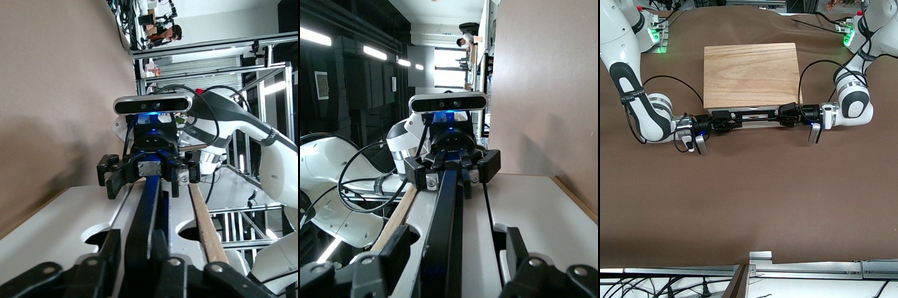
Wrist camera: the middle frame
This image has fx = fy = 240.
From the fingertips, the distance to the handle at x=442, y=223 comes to 1.8 centimeters.
